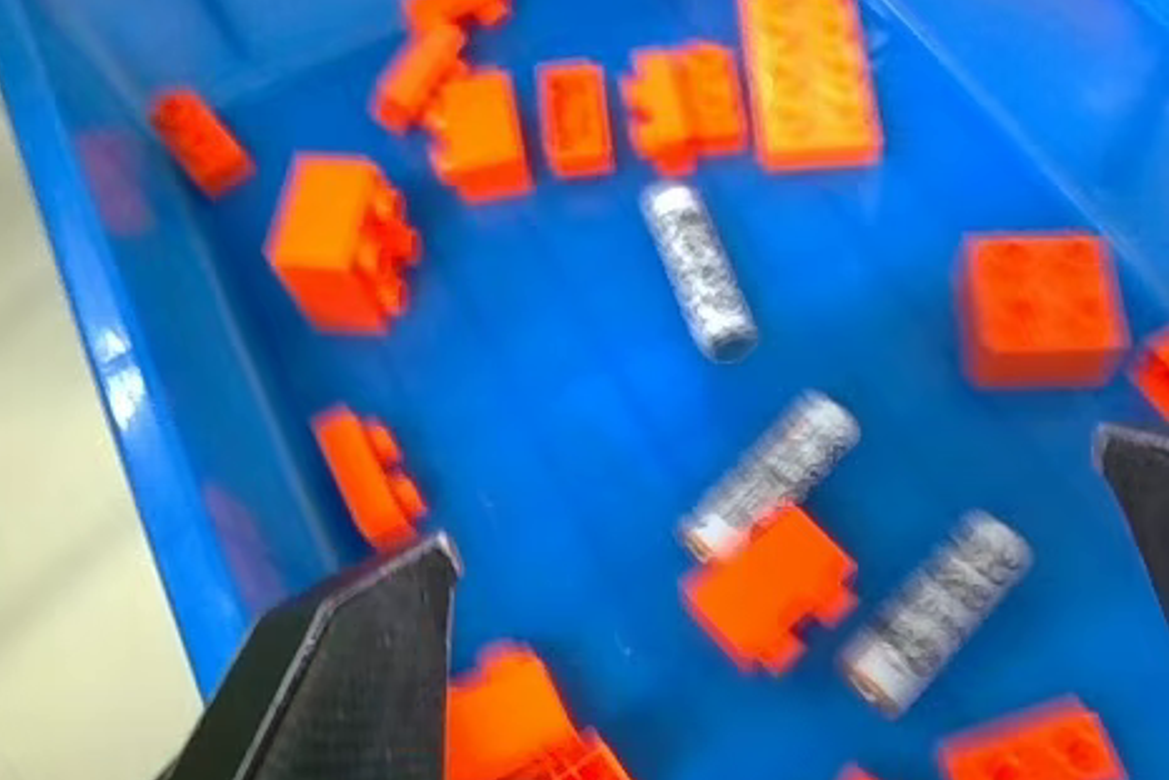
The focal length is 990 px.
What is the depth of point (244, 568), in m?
0.168
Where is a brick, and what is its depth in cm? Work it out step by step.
Position in the image: (766, 583)
Endpoints: (715, 643), (829, 536)
Apparent size = sqrt((829 - 715)^2 + (643 - 536)^2) = 156 px
Physical size: about 3.1 cm
Depth = focal length * physical size / apparent size = 990 * 3.1 / 156 = 19.7 cm
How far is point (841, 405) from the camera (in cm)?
22.9
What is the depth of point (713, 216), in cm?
24.8
